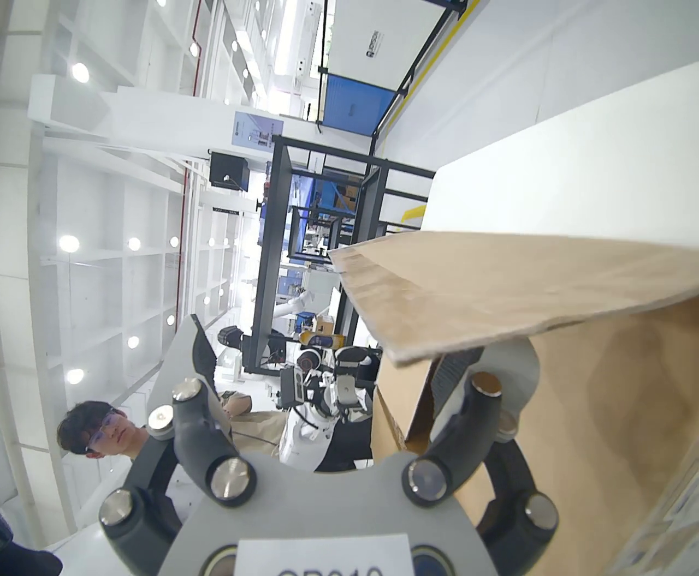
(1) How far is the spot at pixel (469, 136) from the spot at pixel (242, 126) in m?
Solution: 2.87
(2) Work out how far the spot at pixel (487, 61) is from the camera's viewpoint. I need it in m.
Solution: 1.60
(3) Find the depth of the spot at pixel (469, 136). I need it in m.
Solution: 1.72
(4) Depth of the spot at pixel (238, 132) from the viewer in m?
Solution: 3.32
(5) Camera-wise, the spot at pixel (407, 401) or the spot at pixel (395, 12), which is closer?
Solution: spot at pixel (407, 401)
